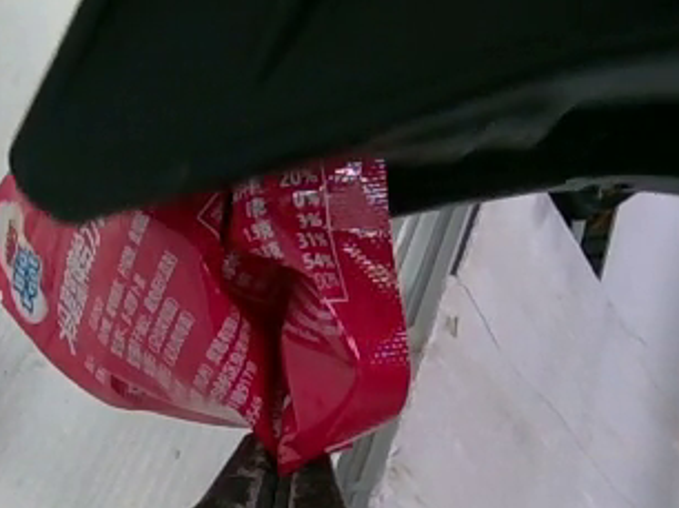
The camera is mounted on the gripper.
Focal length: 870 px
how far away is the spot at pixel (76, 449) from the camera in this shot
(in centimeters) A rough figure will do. Approximately 23 cm
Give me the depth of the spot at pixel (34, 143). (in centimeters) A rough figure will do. Approximately 12 cm
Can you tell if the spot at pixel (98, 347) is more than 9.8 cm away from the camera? Yes
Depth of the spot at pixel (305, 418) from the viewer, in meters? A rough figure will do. Approximately 0.12 m
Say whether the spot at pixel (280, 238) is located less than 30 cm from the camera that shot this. Yes
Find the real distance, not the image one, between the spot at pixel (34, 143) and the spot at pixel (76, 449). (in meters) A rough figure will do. Approximately 0.13 m
